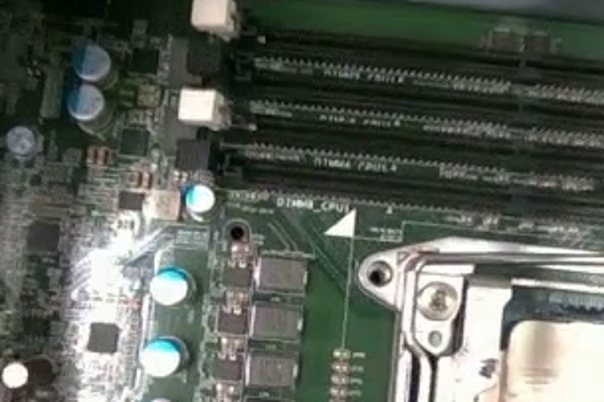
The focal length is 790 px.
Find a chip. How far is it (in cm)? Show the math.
Position in the image: (280, 274)
Opposite edges: (255, 272), (307, 276)
Apparent size = √((307 - 255)² + (276 - 272)²) = 52 px
Real size ≈ 1.1 cm
Depth = focal length · real size / apparent size = 790 · 1.1 / 52 = 16.7 cm
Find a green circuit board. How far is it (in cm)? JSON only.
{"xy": [82, 220], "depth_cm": 17.7}
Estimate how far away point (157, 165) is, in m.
0.178
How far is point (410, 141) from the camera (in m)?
0.178
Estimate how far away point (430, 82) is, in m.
0.180
